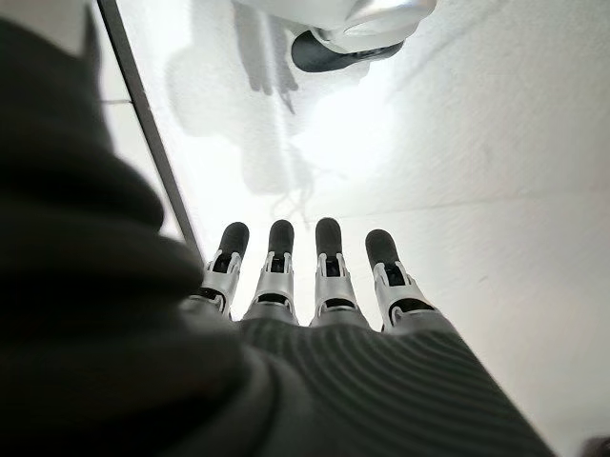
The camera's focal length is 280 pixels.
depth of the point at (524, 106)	410 millimetres
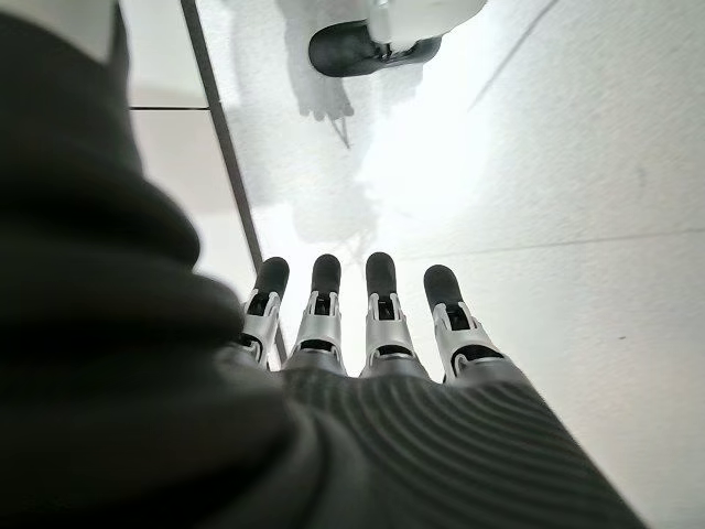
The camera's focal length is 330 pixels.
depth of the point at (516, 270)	582 millimetres
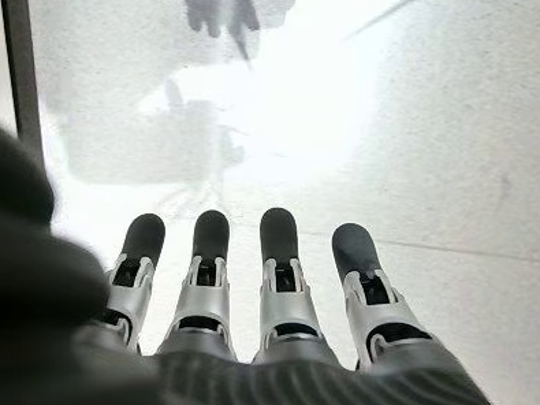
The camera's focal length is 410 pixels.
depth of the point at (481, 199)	592 millimetres
